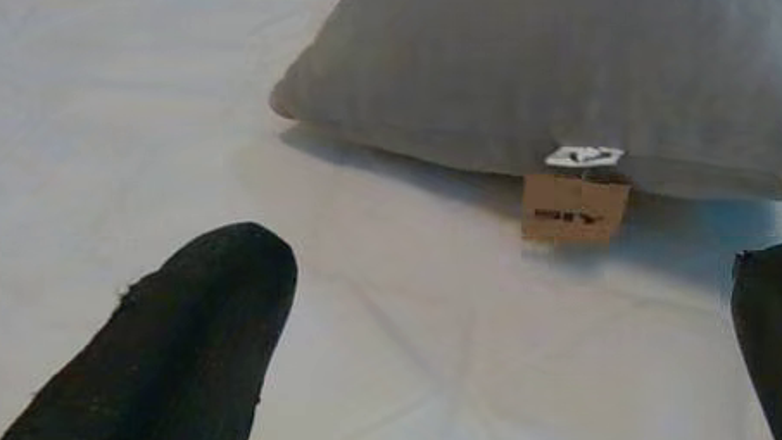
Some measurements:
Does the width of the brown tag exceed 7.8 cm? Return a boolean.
false
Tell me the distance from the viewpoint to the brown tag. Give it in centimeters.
The camera is 30.9 cm from the brown tag.
